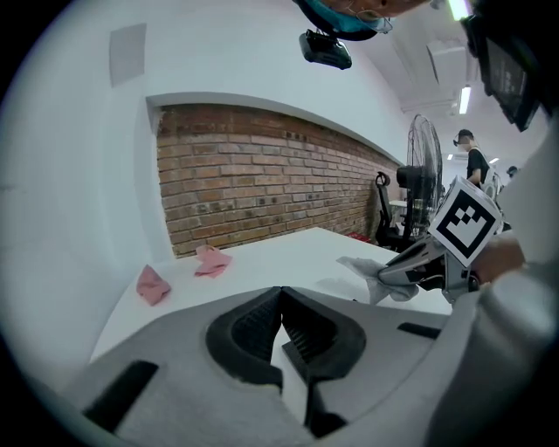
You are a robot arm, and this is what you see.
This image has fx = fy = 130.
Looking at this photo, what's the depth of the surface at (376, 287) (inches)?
7.4
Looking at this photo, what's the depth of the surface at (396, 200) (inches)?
78.0
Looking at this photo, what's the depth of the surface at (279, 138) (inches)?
28.0
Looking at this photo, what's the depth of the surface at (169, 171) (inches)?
18.8
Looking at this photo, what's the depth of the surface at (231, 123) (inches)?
22.2
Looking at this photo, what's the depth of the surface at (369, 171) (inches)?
51.1
